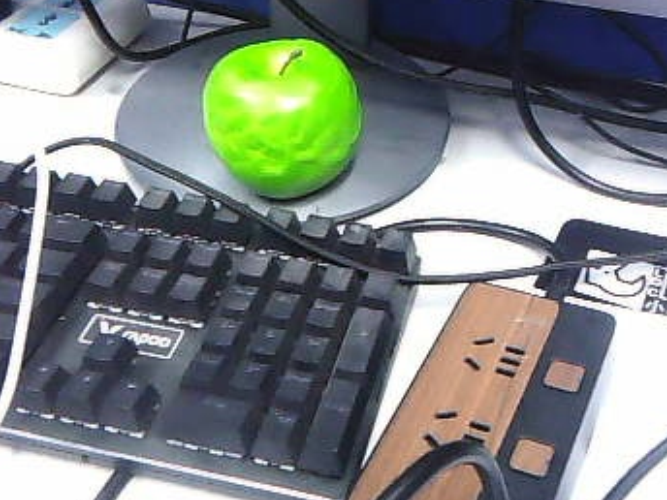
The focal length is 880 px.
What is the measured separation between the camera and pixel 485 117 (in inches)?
21.43

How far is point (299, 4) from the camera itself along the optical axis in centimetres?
49.5

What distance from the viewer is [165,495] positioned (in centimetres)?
35.7

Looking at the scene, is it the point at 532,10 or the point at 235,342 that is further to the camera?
the point at 532,10

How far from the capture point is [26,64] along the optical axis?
1.839 ft

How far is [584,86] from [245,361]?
313 mm

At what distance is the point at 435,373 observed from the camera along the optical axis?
0.36m

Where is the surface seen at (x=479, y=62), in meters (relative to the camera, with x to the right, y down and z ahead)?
(0.098, -0.125, 0.580)

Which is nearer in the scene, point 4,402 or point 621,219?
point 4,402

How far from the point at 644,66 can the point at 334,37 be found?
0.21 metres

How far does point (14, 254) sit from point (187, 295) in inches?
3.33

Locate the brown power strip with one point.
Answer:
[466,479]

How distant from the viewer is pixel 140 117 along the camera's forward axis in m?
0.53

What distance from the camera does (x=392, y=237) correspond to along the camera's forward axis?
406mm

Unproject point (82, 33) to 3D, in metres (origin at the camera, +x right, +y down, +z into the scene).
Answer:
(-0.157, -0.136, 0.566)

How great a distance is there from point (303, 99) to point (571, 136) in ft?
0.63

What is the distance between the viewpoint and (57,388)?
36.2 centimetres

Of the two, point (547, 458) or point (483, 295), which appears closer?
point (547, 458)
